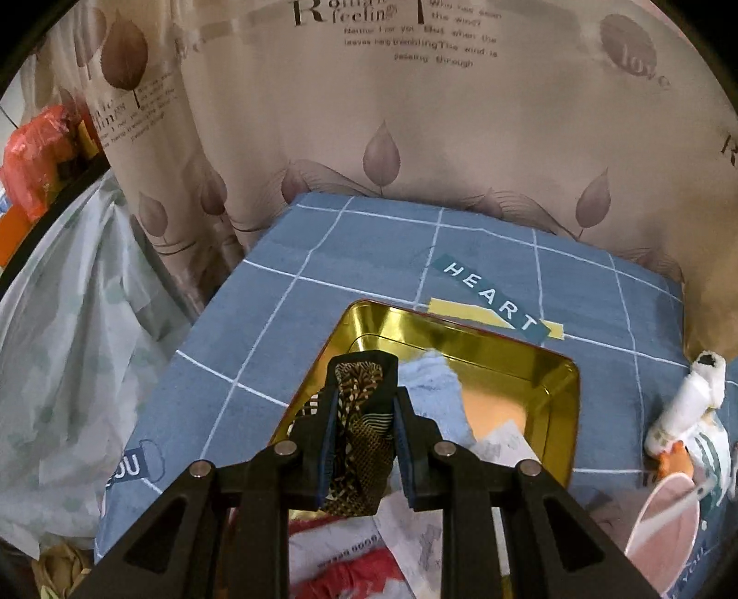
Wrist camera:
Between the gold tin box near [561, 406] and point [295, 306], the object deeper in the scene is point [295, 306].
Along the optical axis, point [288, 80] is offset behind point [593, 412] by 7.5 cm.
Between the light blue cloth near [436, 392] and the dark patterned cloth near [358, 443], the one that lies farther from the camera is the light blue cloth.
Along the camera's viewing axis, point [358, 133] is 29.8 cm out.
Taking depth into account, the gold tin box near [561, 406] and the dark patterned cloth near [358, 443] are 15.7 cm apart.
In this image, the depth of point [355, 201] is roughly 36.4 cm.
Taking point [300, 516] as the reference, point [331, 244] is farther away by 17.2 cm.
